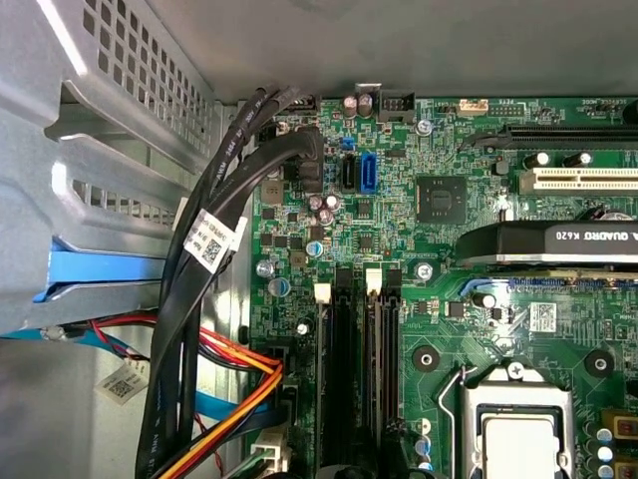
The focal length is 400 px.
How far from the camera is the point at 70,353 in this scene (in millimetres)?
195

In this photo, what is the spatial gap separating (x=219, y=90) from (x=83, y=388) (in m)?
0.163

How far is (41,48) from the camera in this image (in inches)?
3.52

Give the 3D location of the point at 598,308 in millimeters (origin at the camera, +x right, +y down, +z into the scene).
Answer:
(128, 29, 179)

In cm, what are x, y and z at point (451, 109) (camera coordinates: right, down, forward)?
(6.3, -6.4, 18.7)

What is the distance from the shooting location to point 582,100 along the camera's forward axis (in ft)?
0.614

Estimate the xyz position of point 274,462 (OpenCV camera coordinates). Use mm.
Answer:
(-16, 82, 148)

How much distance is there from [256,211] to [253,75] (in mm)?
63

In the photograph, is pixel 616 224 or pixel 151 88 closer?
pixel 616 224

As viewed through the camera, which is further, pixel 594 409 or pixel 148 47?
pixel 594 409

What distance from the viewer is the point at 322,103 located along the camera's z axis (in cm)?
19.0

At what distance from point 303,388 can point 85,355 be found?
0.110 meters

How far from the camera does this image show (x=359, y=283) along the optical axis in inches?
6.99

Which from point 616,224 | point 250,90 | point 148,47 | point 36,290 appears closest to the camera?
point 36,290

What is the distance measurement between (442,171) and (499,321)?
73 mm

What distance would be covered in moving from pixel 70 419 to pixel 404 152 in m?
0.207

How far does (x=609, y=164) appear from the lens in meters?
0.181

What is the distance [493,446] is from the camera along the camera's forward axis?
169 millimetres

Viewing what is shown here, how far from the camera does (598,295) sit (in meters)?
0.179

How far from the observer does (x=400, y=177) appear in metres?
0.182

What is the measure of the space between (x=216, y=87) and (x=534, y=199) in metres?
0.161

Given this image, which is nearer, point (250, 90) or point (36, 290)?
point (36, 290)

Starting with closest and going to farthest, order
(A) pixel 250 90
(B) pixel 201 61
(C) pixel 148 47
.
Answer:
(C) pixel 148 47 → (B) pixel 201 61 → (A) pixel 250 90
